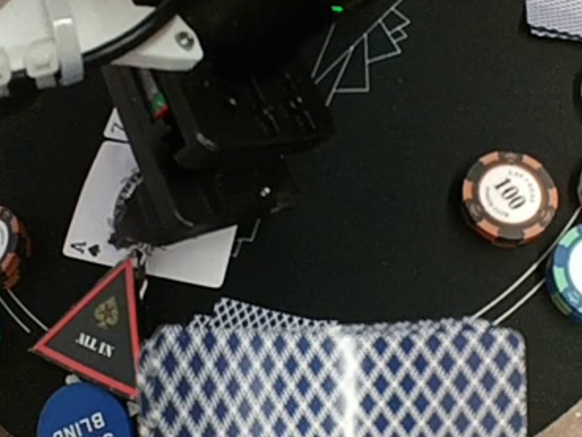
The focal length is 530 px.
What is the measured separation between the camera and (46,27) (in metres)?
0.110

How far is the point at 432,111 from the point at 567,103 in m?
0.066

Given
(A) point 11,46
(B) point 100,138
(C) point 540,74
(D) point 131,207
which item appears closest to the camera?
(A) point 11,46

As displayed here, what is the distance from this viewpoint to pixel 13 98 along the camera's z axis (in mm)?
121

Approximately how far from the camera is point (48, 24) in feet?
0.360

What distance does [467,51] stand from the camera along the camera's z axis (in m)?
0.242

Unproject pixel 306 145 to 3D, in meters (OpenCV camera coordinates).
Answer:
(0.005, -0.025, 0.179)

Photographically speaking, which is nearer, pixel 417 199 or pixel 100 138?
pixel 417 199

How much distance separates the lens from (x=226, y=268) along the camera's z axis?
220 mm

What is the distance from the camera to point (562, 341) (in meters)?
0.182

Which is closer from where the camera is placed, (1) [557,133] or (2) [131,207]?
(2) [131,207]

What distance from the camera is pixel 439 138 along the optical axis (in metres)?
0.226

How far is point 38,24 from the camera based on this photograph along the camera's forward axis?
11.0cm

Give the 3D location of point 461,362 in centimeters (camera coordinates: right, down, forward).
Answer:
(2.1, 1.8, 6.3)

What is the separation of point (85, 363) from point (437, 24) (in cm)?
23.1

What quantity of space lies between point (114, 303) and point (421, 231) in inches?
5.15

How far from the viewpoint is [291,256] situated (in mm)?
217

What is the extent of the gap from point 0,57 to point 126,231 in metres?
0.088

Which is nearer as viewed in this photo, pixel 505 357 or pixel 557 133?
pixel 505 357

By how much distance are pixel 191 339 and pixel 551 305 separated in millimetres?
169

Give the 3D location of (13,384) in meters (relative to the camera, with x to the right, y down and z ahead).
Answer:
(-0.131, 0.076, 0.218)

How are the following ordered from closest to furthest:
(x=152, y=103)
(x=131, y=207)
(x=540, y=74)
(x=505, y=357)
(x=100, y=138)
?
1. (x=505, y=357)
2. (x=152, y=103)
3. (x=131, y=207)
4. (x=540, y=74)
5. (x=100, y=138)
